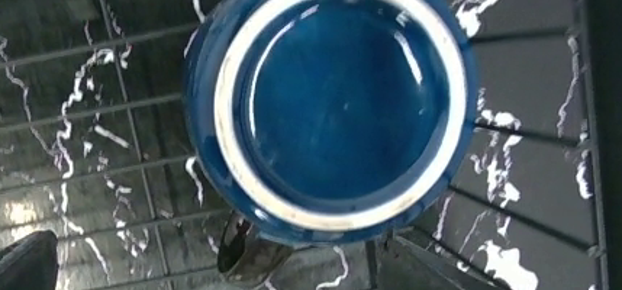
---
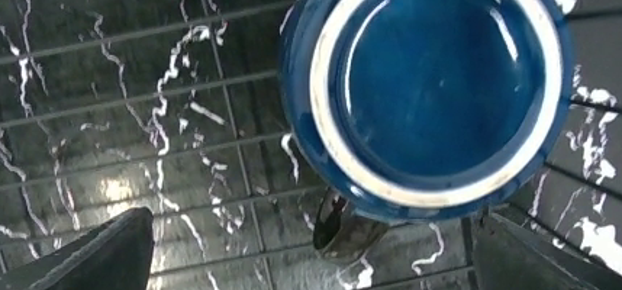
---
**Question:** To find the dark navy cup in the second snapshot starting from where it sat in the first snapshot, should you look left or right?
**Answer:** right

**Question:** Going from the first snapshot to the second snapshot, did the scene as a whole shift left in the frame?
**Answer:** no

